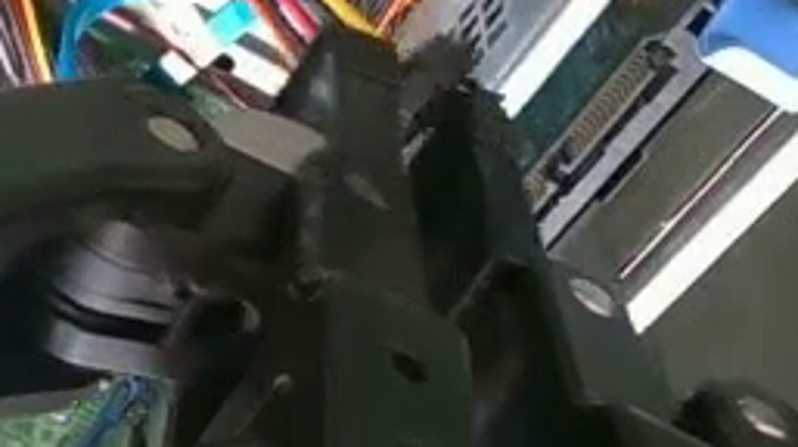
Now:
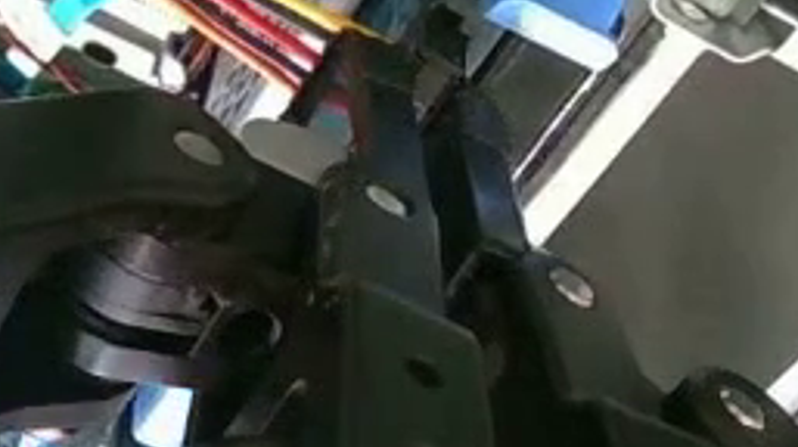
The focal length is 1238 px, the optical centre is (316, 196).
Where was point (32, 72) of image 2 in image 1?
[185, 79]
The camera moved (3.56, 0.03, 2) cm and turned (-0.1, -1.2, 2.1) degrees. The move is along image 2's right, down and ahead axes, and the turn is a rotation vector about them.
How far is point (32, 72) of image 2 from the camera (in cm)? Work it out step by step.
Same point in image 1: (185, 79)
Lens distortion: small
Without the rotation = (185, 79) rotated by (0.1, 1.2, -2.1) degrees = (207, 81)
Disparity in x = 207 - 32 = 175 px
Pixels from centre = 207 - 316 = -109 px
Depth = (focal length × move right - pixels from centre × move ahead) / disparity = (1238 × 3.56 - (-109) × 2) / 175 = (4407.28 - (-218)) / 175 = 4625.28 / 175 = 26.4 cm
